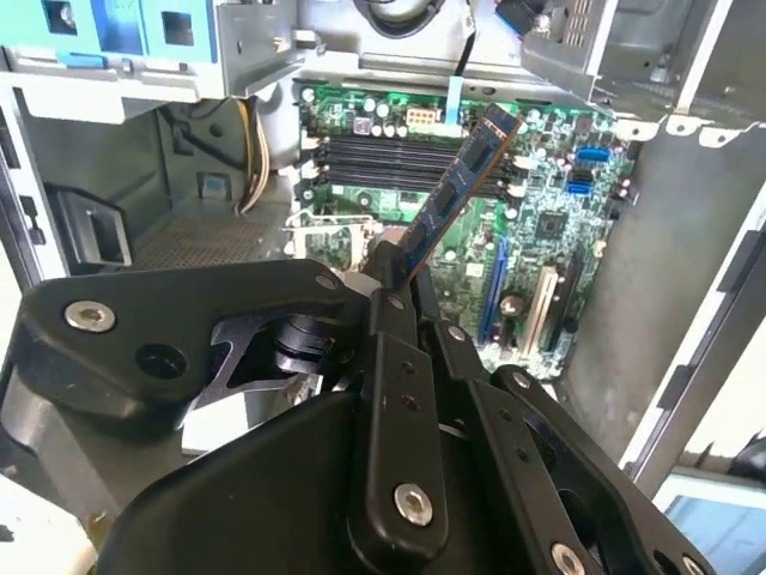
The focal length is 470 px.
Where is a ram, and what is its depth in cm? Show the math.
Position in the image: (461, 180)
Edge pixels: (403, 272), (507, 111)
Apparent size = √((507 - 403)² + (272 - 111)²) = 192 px
Physical size ≈ 5.5 cm
Depth = focal length · physical size / apparent size = 470 · 5.5 / 192 = 13.5 cm
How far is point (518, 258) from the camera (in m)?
0.384
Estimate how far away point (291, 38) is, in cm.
29.8
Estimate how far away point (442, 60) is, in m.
0.325
